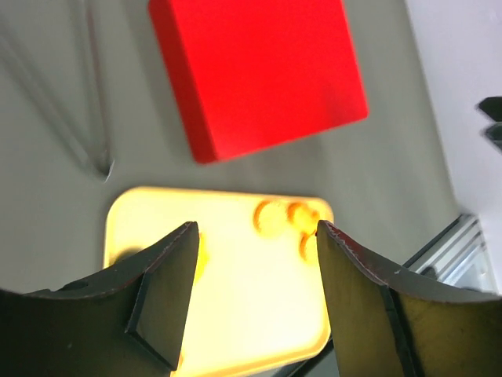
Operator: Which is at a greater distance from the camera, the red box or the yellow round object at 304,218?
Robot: The yellow round object.
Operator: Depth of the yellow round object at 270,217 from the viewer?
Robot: The yellow round object at 270,217 sits about 40.6 cm away.
